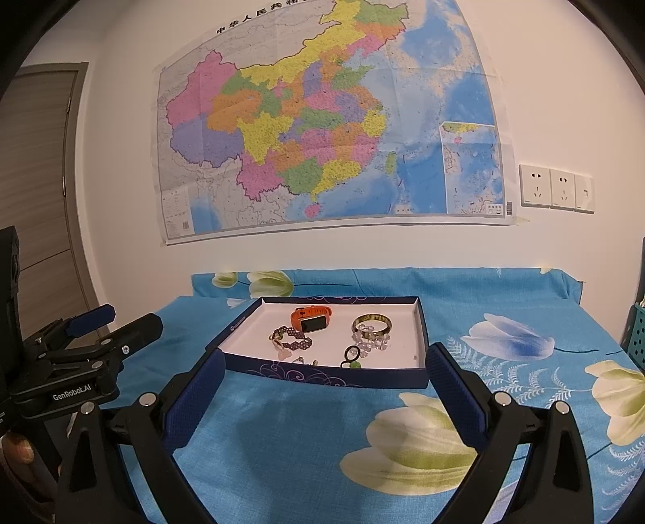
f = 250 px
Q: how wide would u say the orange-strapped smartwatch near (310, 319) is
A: 64 mm, roughly.
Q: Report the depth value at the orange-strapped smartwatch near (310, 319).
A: That's 385 mm.
